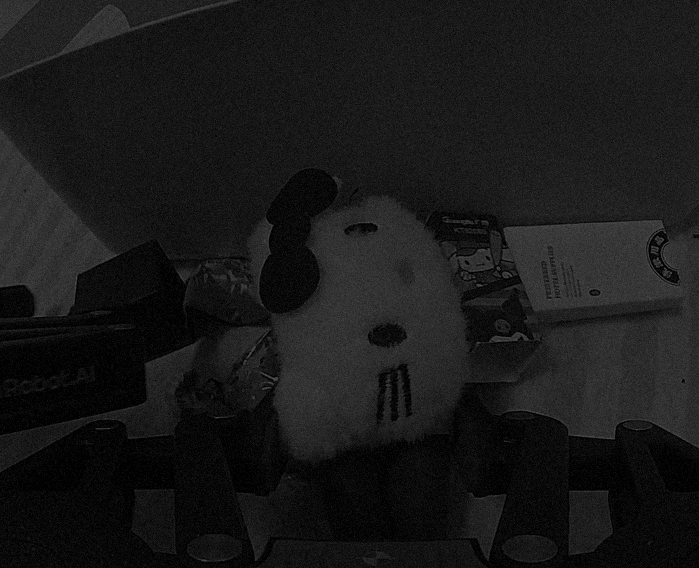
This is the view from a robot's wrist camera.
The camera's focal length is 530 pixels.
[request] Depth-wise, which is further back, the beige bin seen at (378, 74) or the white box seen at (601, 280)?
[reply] Probably the white box.
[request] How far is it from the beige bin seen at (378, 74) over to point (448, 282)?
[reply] Close to 2.2 in.
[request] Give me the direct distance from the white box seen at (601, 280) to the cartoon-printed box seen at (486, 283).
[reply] The distance is about 1.6 in.
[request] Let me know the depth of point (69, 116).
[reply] About 6.1 in.
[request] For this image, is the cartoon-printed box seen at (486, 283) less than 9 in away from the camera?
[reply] yes
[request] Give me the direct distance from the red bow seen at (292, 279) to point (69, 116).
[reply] I'd say 4.0 in.
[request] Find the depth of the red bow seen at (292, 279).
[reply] It's roughly 4.7 in from the lens.
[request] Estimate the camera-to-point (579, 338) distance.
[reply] Close to 6.6 in.
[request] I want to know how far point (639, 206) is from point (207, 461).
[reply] They're about 6.4 in apart.
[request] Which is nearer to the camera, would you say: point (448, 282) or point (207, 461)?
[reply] Point (207, 461) sits closer.
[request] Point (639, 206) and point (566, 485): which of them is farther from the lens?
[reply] Point (639, 206) is the farther one.
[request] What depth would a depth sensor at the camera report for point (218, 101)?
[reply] Somewhere near 5.6 in.
